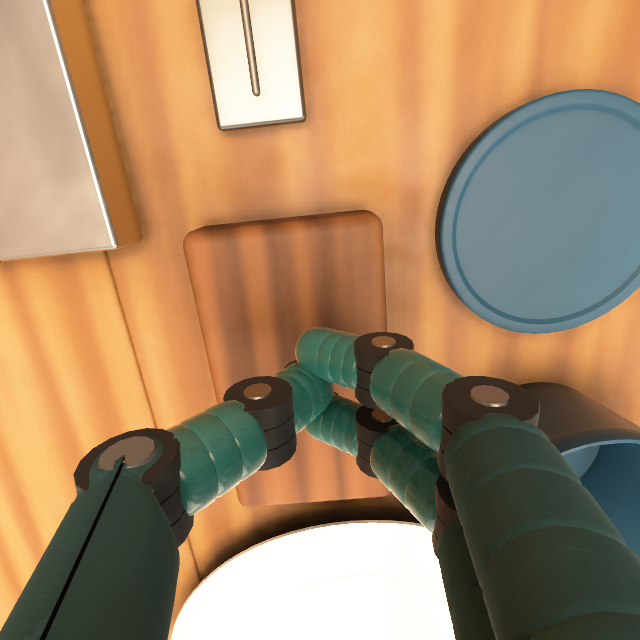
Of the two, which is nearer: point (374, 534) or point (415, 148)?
point (415, 148)

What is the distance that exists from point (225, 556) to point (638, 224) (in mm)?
281

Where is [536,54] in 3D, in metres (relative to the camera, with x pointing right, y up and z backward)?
(0.084, 0.103, -0.149)

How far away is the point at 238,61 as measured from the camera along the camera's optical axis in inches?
5.72

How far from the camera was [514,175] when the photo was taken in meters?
0.158

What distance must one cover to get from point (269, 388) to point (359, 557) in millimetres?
168

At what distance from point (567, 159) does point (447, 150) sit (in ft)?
0.155

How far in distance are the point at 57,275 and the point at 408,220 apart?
163mm

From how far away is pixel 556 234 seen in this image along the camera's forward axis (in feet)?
0.544

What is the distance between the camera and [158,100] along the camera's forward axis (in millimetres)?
155

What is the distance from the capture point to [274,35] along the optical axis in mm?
142

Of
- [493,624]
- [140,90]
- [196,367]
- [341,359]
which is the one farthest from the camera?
[196,367]

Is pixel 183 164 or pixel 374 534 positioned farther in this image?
pixel 374 534

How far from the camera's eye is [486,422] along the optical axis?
2.64 inches

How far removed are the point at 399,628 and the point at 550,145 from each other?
0.295m

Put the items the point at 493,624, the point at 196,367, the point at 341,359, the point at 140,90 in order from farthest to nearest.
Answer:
the point at 196,367
the point at 140,90
the point at 341,359
the point at 493,624

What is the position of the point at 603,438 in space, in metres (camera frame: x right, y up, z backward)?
(0.106, -0.044, -0.144)

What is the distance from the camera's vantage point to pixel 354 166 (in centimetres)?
16.3

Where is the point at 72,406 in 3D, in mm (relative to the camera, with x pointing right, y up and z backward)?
(-131, -46, -203)

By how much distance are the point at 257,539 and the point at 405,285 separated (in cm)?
17.8

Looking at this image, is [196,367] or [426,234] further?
[196,367]

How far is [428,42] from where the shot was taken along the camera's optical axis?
0.486ft

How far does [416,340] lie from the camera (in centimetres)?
19.0
